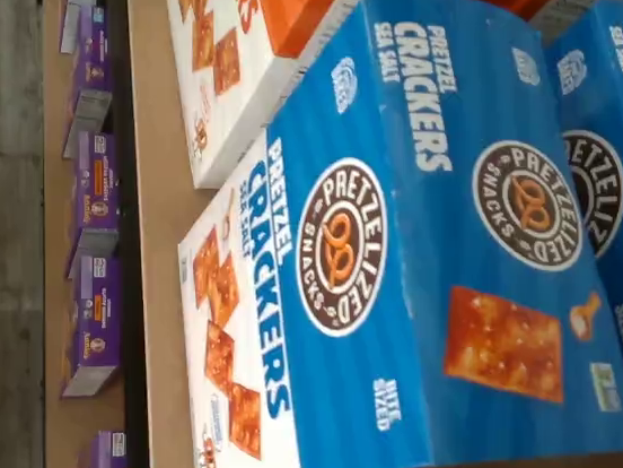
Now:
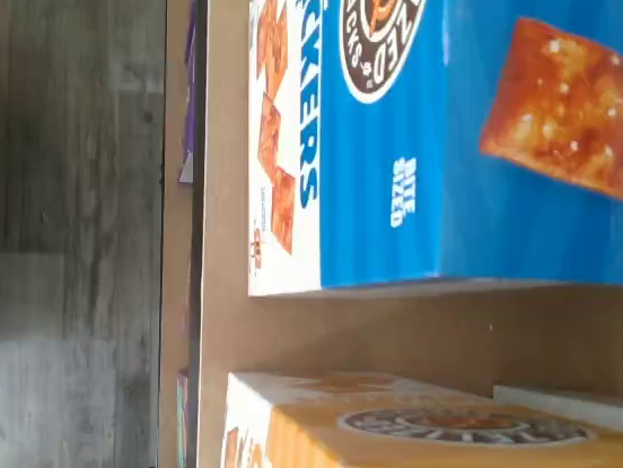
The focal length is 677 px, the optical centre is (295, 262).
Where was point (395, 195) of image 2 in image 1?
[379, 406]
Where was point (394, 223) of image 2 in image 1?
[381, 427]
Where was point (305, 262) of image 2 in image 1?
[280, 466]
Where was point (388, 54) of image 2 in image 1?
[352, 303]
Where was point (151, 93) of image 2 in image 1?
[29, 310]
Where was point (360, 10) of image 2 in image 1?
[317, 269]
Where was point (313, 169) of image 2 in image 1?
[282, 385]
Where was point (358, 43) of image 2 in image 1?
[319, 292]
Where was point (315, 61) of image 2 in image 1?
[274, 301]
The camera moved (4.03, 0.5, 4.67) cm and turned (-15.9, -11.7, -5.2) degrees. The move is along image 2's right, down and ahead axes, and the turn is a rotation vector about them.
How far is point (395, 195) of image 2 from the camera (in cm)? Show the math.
In image 1: (379, 406)
Lens distortion: small
With the camera's turn undone = (379, 406) rotated by (15.9, 11.7, 5.2) degrees = (517, 231)
Disparity in x = 517 - 395 = 122 px
Pixels from centre = 517 - 295 = 222 px
Depth = (focal length × move right - pixels from centre × move ahead) / disparity = (677 × 4.03 - 222 × 4.67) / 122 = (2728.31 - 1036.74) / 122 = 1691.57 / 122 = 13.9 cm
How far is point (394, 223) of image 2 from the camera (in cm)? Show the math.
In image 1: (381, 427)
Lens distortion: small
With the camera's turn undone = (381, 427) rotated by (15.9, 11.7, 5.2) degrees = (516, 252)
Disparity in x = 516 - 394 = 122 px
Pixels from centre = 516 - 295 = 221 px
Depth = (focal length × move right - pixels from centre × move ahead) / disparity = (677 × 4.03 - 221 × 4.67) / 122 = (2728.31 - 1032.07) / 122 = 1696.24 / 122 = 13.9 cm
